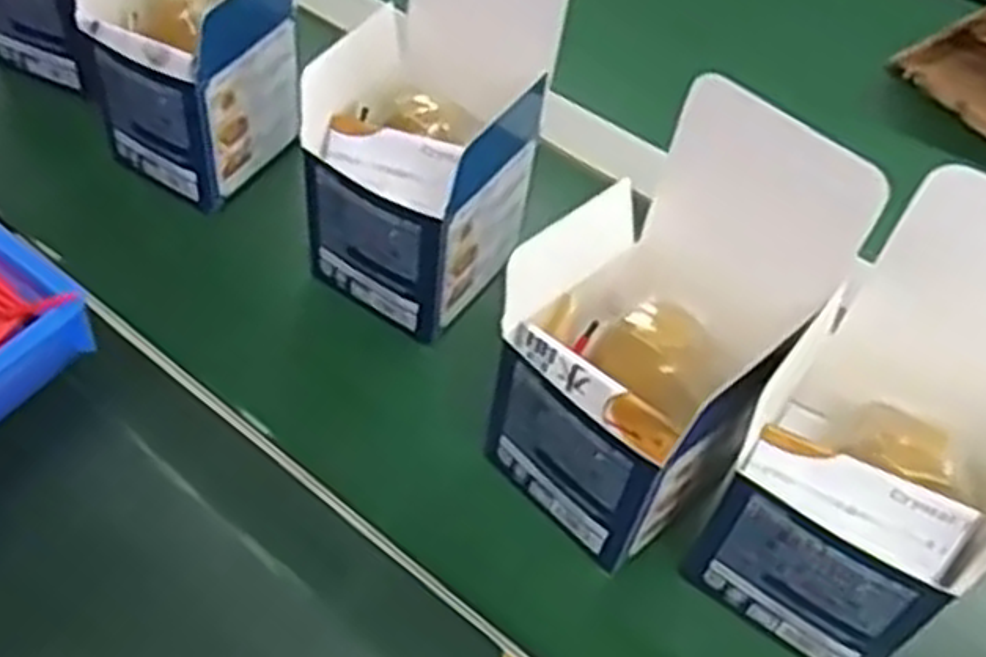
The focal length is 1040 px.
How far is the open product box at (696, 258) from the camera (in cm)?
42.3
